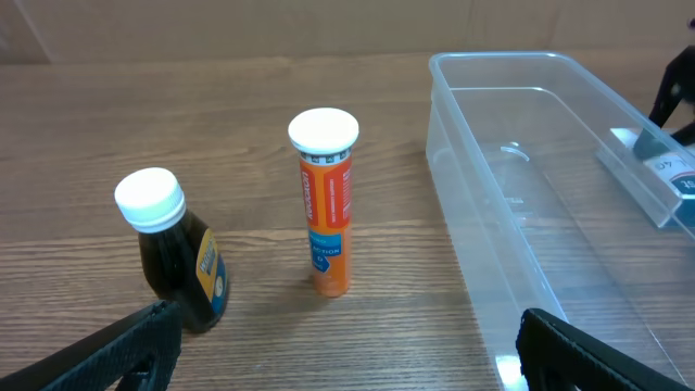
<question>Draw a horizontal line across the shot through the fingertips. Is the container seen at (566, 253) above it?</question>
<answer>Yes.</answer>
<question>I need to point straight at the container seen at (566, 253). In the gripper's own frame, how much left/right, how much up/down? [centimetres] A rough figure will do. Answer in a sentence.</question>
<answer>The alignment correction needed for the container seen at (566, 253) in the gripper frame is 18 centimetres to the right and 9 centimetres down.</answer>
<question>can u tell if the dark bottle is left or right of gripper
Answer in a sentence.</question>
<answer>For alignment with the dark bottle, the direction of travel is left.</answer>
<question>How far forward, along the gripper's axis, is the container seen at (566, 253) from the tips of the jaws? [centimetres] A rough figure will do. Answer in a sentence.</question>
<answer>Ignoring sideways offset, the container seen at (566, 253) is ahead of the fingertips along the approach axis by 16 centimetres.</answer>
